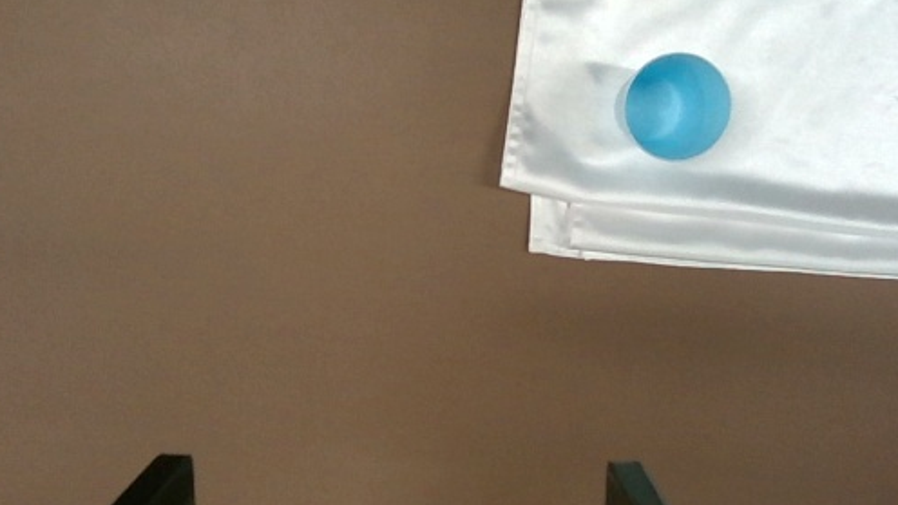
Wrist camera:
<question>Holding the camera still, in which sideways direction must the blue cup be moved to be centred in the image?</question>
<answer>left</answer>
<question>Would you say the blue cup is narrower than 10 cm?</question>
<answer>yes</answer>
